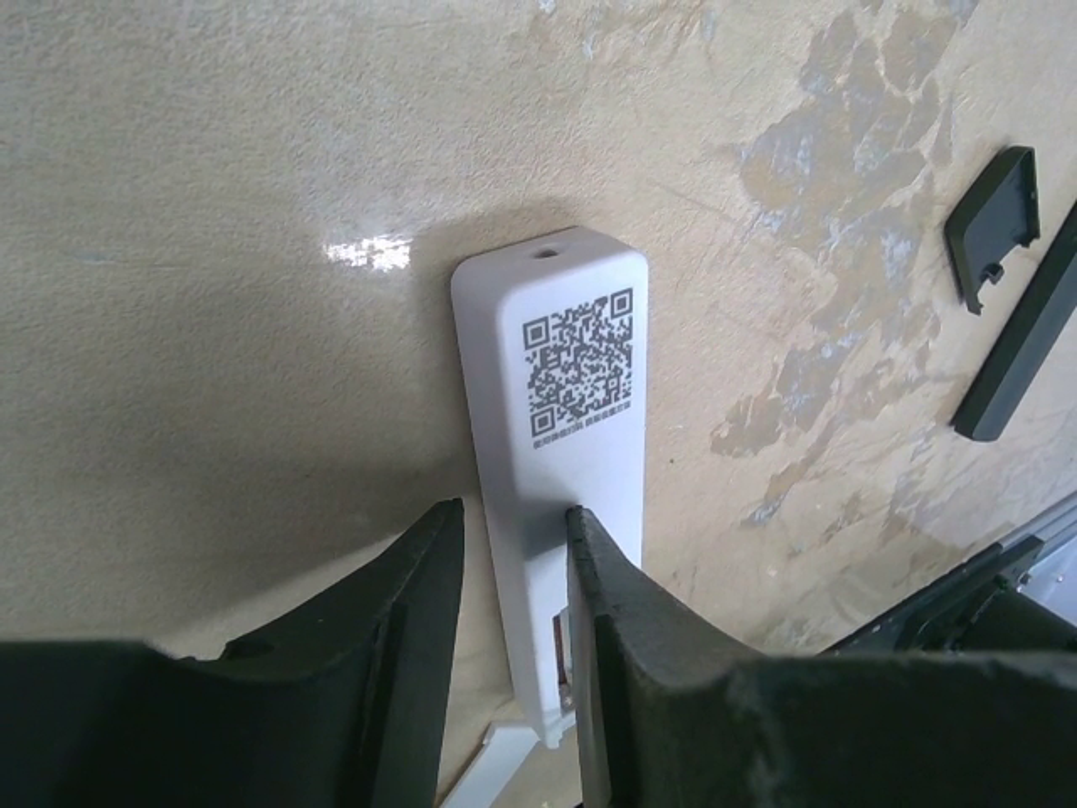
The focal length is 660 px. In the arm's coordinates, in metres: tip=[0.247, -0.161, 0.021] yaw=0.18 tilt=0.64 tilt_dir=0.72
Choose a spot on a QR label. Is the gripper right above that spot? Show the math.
QR label: pixel (578, 349)
Where the gripper would land: (512, 517)
Offset right in the picture ~ 0.010 m
Offset up in the picture ~ 0.042 m
Picture right, in the arm's axes = (cos(yaw), sin(yaw)) = (cos(0.18), sin(0.18)) = (0.984, 0.179)
Picture up, in the arm's axes = (-sin(yaw), cos(yaw)) = (-0.179, 0.984)
Move = offset right * picture right + offset up * picture up = 0.010 * (0.984, 0.179) + 0.042 * (-0.179, 0.984) = (0.002, 0.043) m
New position = tip + move = (0.247, -0.161) + (0.002, 0.043) = (0.249, -0.118) m
Length of the move = sqrt(0.002**2 + 0.043**2) = 0.043 m
Lined up (within 0.02 m)? 0.043 >= 0.02, so no
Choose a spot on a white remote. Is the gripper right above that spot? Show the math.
White remote: pixel (551, 310)
Where the gripper would land: (512, 517)
Offset right in the picture ~ 0.003 m
Offset up in the picture ~ 0.051 m
Picture right, in the arm's axes = (cos(yaw), sin(yaw)) = (cos(0.18), sin(0.18)) = (0.984, 0.179)
Picture up, in the arm's axes = (-sin(yaw), cos(yaw)) = (-0.179, 0.984)
Move = offset right * picture right + offset up * picture up = 0.003 * (0.984, 0.179) + 0.051 * (-0.179, 0.984) = (-0.006, 0.051) m
New position = tip + move = (0.247, -0.161) + (-0.006, 0.051) = (0.241, -0.110) m
Length of the move = sqrt((-0.006)**2 + 0.051**2) = 0.051 m
Lined up (within 0.02 m)? 0.051 >= 0.02, so no
